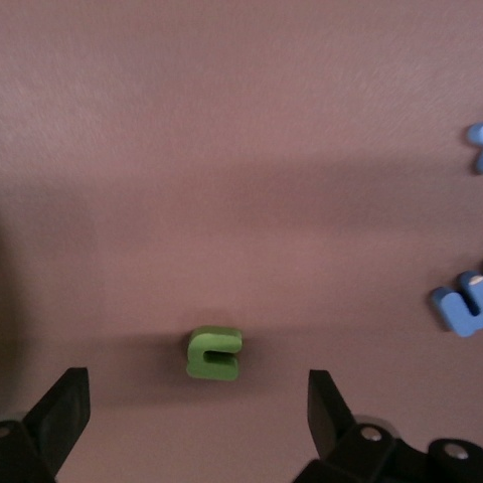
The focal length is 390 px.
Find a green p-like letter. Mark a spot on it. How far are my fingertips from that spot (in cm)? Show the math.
Where the fingertips would meet: at (198, 393), depth ≈ 16.4 cm
Green p-like letter: at (213, 344), depth ≈ 17.5 cm
Ahead = object depth - fingertip depth = 17.5 - 16.4 = 1.1 cm
Right of the fingertips ≈ 0.6 cm
Down from the fingertips ≈ -1.8 cm
Distance = √(ahead² + right² + down²) = √(1.1² + 0.6² + (-1.8)²) = 2.2 cm
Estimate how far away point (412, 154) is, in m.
0.163
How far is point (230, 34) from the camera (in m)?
0.152
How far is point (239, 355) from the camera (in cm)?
18.5
